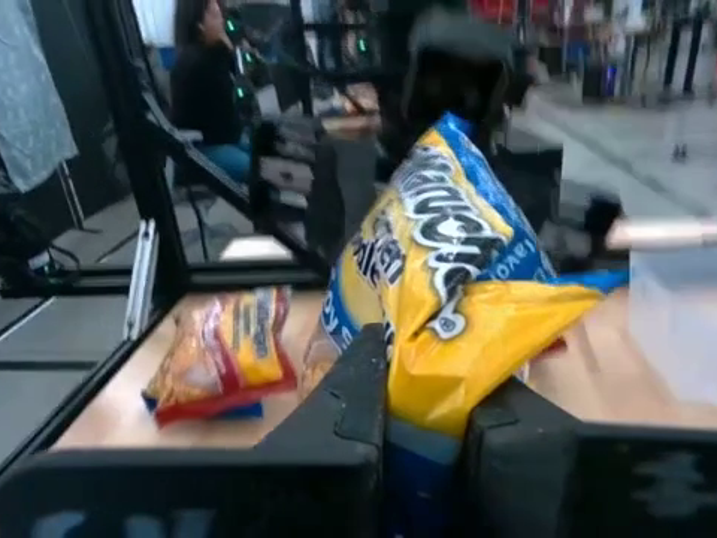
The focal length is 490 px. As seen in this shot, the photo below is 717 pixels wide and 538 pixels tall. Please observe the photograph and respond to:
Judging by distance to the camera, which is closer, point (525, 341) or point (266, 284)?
point (525, 341)

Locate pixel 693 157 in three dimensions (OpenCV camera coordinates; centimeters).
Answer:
(245.0, -81.4, 358.9)

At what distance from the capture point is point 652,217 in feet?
8.83

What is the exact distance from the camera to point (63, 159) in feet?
10.67

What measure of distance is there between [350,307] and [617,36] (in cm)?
566.9

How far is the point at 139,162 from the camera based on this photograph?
0.57 m

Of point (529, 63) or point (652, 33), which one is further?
point (652, 33)

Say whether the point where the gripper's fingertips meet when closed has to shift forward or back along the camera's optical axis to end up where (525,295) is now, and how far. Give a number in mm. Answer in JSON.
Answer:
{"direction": "back", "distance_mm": 28}

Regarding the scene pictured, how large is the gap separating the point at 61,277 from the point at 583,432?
79.3cm

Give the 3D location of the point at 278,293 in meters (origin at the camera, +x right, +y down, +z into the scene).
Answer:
(-0.076, 0.023, 0.461)

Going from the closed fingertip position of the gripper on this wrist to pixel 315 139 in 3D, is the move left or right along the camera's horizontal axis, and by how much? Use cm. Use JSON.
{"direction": "left", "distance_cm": 2.9}

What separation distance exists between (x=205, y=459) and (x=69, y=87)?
404.9 centimetres

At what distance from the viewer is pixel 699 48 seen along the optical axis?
4.52 metres

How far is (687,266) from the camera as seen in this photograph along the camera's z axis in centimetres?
49.9

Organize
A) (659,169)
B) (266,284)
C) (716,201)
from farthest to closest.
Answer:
(659,169) → (716,201) → (266,284)

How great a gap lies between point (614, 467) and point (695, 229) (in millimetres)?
772

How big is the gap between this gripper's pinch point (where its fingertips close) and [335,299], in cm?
2.7

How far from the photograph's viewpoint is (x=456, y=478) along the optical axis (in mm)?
69

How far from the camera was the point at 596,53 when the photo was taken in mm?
4807

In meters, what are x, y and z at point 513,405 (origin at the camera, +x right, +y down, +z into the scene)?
(0.022, 0.019, 0.069)

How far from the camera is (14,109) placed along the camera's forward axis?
9.187 feet

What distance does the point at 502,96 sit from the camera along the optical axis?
23.5 centimetres

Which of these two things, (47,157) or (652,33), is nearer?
(47,157)

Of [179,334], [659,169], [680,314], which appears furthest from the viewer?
[659,169]

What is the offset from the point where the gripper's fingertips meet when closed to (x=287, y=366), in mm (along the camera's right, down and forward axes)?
(-67, 63, 294)

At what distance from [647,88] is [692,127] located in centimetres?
68.5

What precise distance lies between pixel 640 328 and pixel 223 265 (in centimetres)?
50.6
